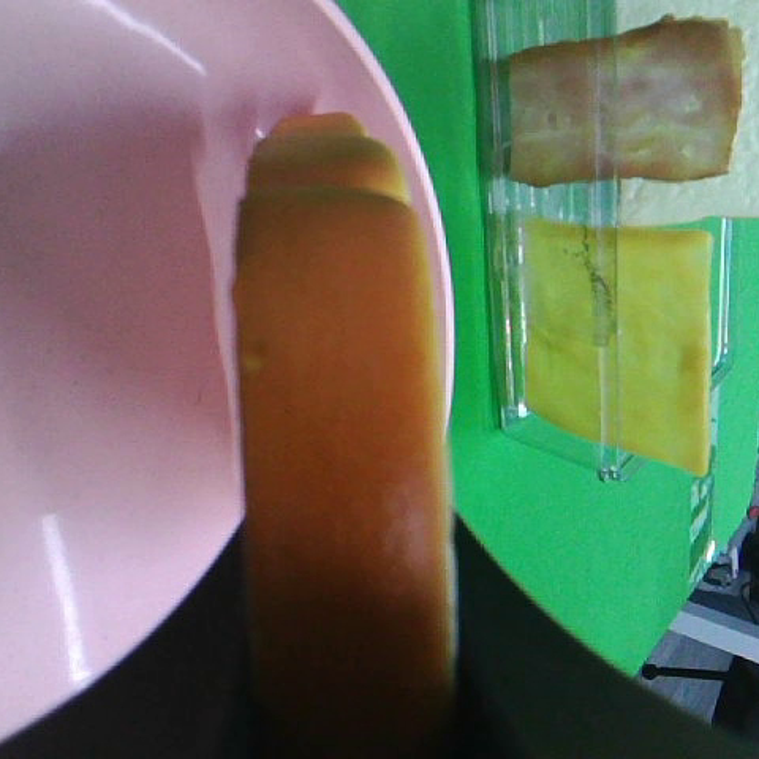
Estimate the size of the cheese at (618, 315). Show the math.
Actual size ~ 7.6 cm
Endpoints: (617, 444), (619, 229)
Size in the image = sqrt((619 - 617)**2 + (444 - 229)**2) = 215 px
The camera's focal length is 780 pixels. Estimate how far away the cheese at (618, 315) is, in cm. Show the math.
Depth = focal length * actual size / size in the image = 780 * 7.6 / 215 = 27.6 cm
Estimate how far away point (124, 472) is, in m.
0.179
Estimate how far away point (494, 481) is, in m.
0.321
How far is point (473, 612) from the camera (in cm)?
8.3
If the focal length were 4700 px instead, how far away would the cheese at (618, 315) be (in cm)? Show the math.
Depth = focal length * actual size / size in the image = 4700 * 7.6 / 215 = 166.1 cm
